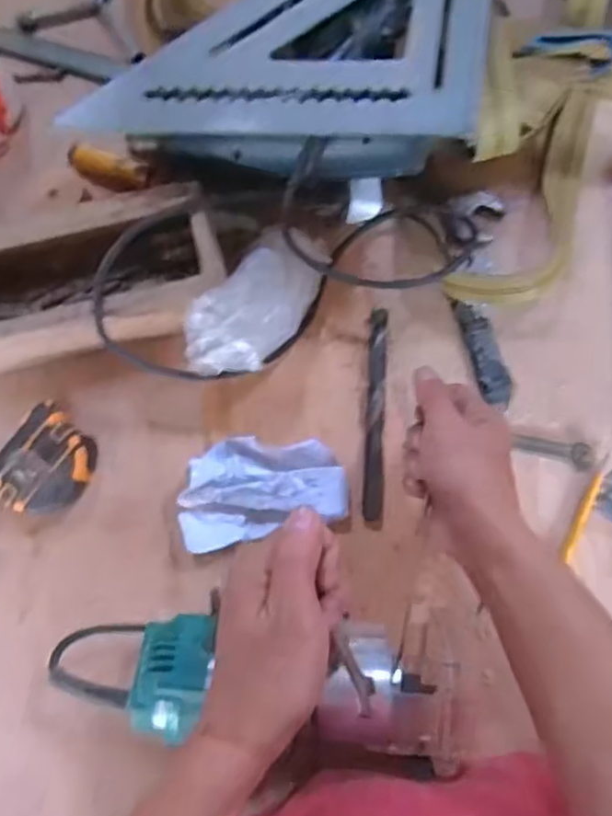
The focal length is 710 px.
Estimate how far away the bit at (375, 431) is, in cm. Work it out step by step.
Edge pixels: (377, 308), (371, 528)
Physical span ~ 17.9 cm
Span in pixels = sqrt((377 - 371)**2 + (528 - 308)**2) = 220 px
Distance = focal length * physical span / span in pixels = 710 * 17.9 / 220 = 57.8 cm
